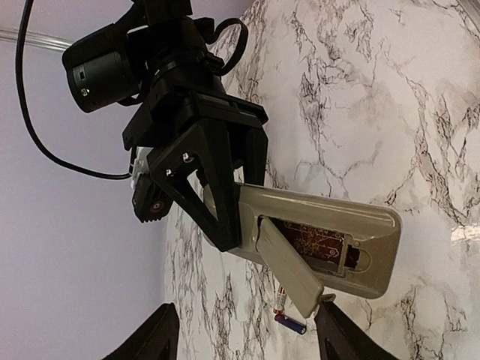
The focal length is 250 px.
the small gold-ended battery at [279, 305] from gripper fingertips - 20.4 centimeters
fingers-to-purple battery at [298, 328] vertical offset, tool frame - Down by 14.8 centimeters
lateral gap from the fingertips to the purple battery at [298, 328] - Right by 5.6 centimeters
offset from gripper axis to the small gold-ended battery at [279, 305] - Right by 3.9 centimeters, down by 15.3 centimeters
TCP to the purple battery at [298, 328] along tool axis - 9.1 centimeters
